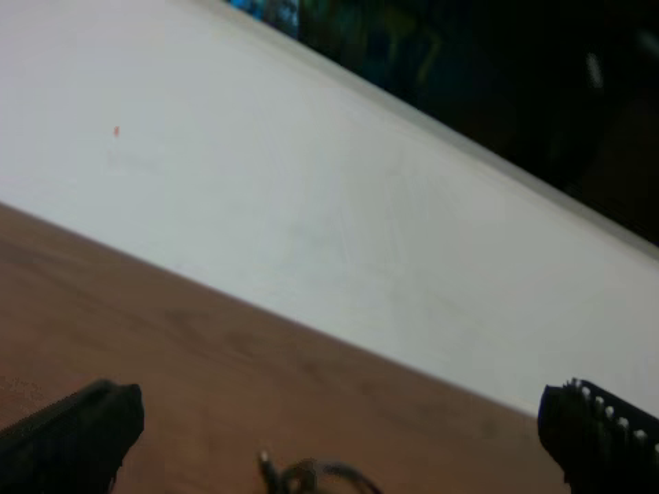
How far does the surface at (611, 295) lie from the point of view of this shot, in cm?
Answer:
76
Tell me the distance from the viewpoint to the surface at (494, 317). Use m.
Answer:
0.75
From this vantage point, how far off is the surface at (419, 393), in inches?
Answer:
28
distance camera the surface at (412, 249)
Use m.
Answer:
0.69
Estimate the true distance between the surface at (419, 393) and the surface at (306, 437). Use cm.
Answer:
26
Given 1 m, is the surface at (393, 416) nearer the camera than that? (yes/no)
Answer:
yes
